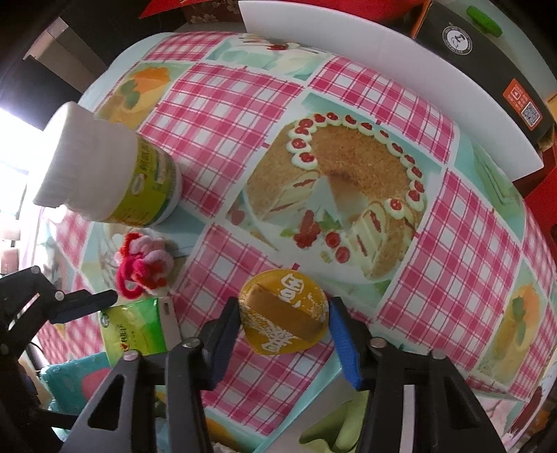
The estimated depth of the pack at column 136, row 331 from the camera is 10.4 centimetres.
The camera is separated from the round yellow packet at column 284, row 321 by 10.7 centimetres.
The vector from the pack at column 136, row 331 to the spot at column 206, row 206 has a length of 9.6 centimetres.
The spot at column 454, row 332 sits 11.1 centimetres from the camera.
